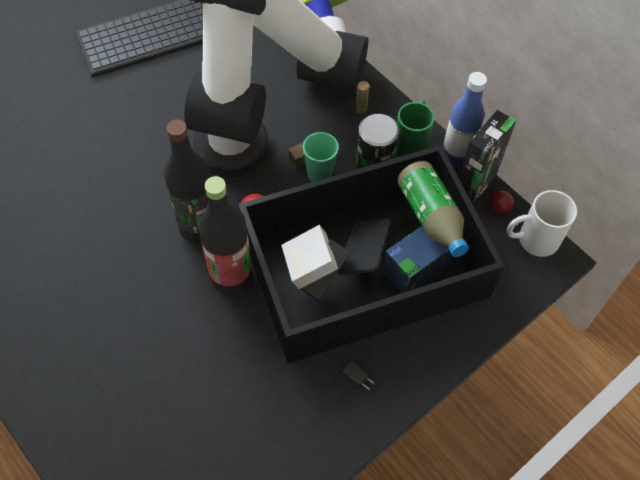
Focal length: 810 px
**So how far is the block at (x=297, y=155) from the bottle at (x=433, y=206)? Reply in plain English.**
roughly 1.0 ft

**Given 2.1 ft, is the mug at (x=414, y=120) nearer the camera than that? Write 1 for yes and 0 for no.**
0

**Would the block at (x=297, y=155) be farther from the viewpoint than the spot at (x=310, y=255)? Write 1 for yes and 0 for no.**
1

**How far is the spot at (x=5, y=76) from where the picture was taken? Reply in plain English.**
About 5.5 ft from the camera.

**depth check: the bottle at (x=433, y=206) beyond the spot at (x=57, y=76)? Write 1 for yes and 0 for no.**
0

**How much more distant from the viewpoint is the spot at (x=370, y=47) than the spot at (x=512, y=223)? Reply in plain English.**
The spot at (x=370, y=47) sits 2.6 ft further back.

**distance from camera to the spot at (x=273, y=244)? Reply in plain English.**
Approximately 4.9 ft.

